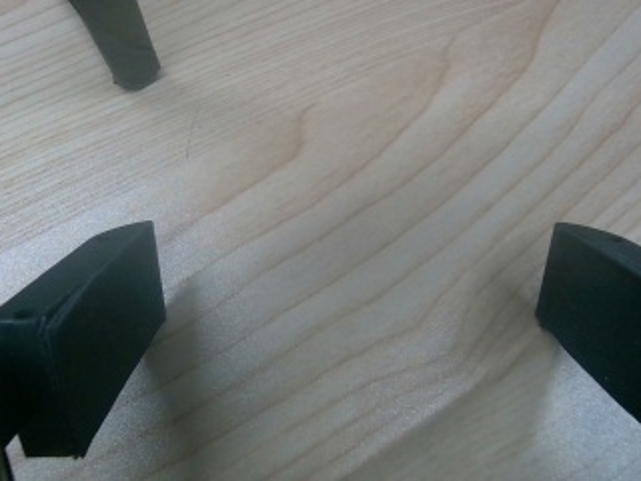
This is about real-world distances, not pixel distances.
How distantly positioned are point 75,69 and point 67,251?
0.127 feet

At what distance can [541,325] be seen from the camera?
6.3 cm

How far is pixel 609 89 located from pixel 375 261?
0.058 metres

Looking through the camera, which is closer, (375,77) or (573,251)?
(573,251)

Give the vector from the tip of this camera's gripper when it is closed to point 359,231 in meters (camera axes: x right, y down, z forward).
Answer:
(-0.003, -0.003, -0.043)

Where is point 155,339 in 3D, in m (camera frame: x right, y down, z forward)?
(-0.023, 0.014, 0.061)

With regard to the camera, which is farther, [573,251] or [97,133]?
[97,133]

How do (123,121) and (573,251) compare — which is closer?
(573,251)

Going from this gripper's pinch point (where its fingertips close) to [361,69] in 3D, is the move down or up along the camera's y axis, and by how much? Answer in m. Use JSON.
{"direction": "up", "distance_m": 0.035}

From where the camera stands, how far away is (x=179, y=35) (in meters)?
0.086

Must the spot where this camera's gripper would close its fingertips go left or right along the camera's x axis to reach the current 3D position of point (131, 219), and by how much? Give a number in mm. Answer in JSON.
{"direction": "left", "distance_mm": 39}

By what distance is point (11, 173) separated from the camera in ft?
0.235

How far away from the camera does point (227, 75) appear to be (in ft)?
0.267

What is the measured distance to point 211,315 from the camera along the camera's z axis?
6.2 centimetres

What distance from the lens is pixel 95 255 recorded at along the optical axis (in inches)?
1.85

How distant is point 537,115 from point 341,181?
39 mm

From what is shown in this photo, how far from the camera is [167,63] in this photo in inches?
3.25

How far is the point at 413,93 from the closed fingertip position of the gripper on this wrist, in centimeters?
4.4

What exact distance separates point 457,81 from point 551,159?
0.074ft

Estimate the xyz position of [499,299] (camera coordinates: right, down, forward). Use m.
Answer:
(0.026, 0.009, 0.064)

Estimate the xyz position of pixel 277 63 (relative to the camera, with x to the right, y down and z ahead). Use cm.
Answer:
(-0.8, -3.4, 8.3)

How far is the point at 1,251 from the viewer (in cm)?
6.6

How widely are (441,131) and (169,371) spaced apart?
0.059 metres

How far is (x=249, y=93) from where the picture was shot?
8.0 centimetres

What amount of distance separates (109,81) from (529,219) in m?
0.078
